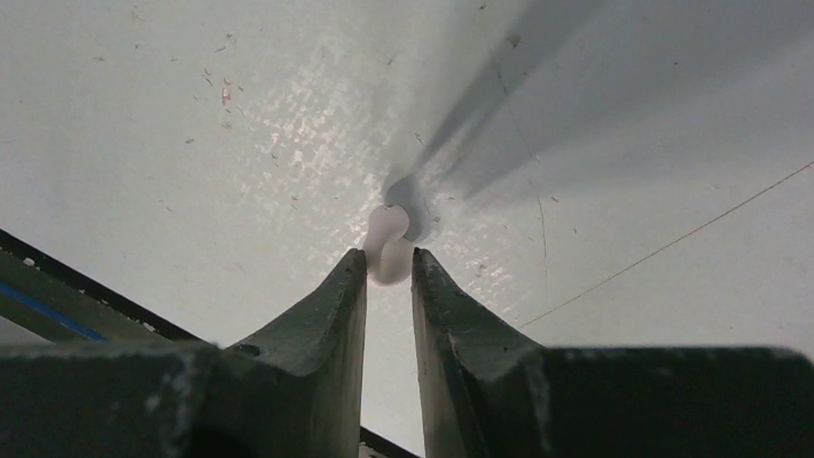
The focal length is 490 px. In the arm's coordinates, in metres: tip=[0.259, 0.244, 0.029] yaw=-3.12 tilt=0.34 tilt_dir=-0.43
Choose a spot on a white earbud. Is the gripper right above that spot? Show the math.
White earbud: pixel (390, 235)
Where the gripper would land: (405, 219)
Error right in the image ≈ -0.005 m
Error up in the image ≈ -0.009 m
Image right, in the arm's axes = (cos(yaw), sin(yaw)) = (cos(-3.12), sin(-3.12)) = (-1.000, -0.022)
Image up, in the arm's axes = (-sin(yaw), cos(yaw)) = (0.022, -1.000)
Move = error right × image right + error up × image up = -0.005 × (-1.000, -0.022) + (-0.009) × (0.022, -1.000) = (0.005, 0.009) m
Target = tip + move = (0.259, 0.244) + (0.005, 0.009) = (0.264, 0.253) m
Length of the move = √(0.005² + 0.009²) = 0.010 m
Lined up (within 0.02 m)? 0.010 < 0.02, so yes
